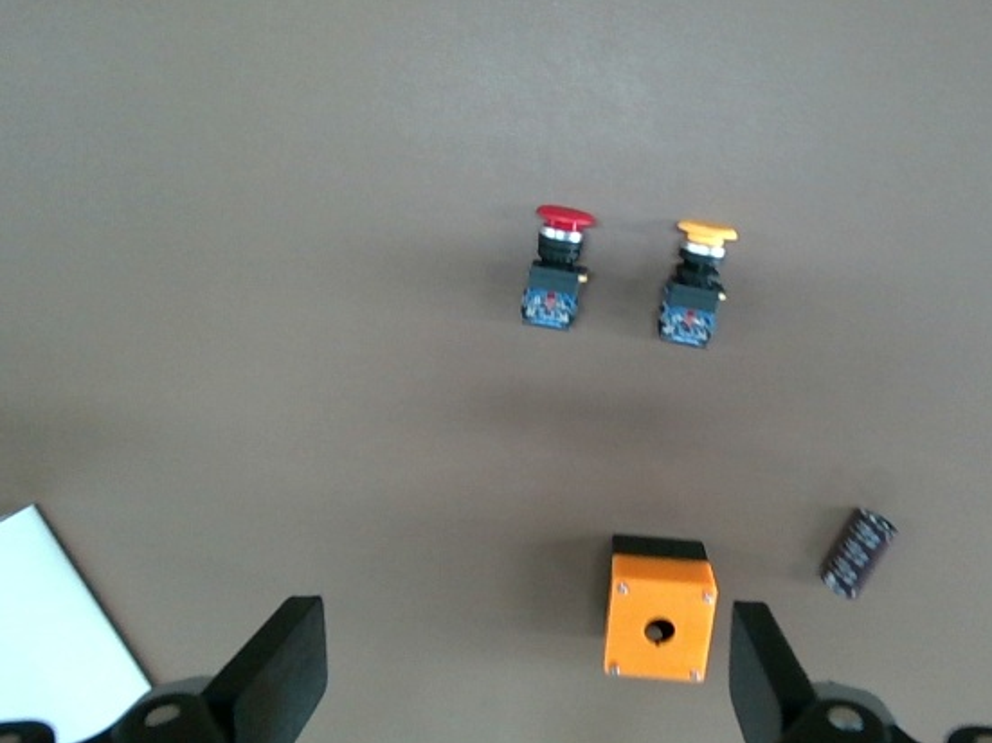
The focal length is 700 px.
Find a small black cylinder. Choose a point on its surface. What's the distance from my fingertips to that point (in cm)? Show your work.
Where the fingertips would meet: pixel (534, 619), depth ≈ 16.4 cm
Small black cylinder: pixel (859, 553), depth ≈ 50.9 cm
Ahead = object depth - fingertip depth = 50.9 - 16.4 = 34.5 cm
Right of the fingertips ≈ 21.5 cm
Down from the fingertips ≈ 7.8 cm
Straight-line distance = sqrt(ahead^2 + right^2 + down^2) = sqrt(34.5^2 + 21.5^2 + 7.8^2) = 41.4 cm
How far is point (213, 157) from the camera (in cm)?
46.6
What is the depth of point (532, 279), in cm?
45.6
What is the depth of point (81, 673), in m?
0.53
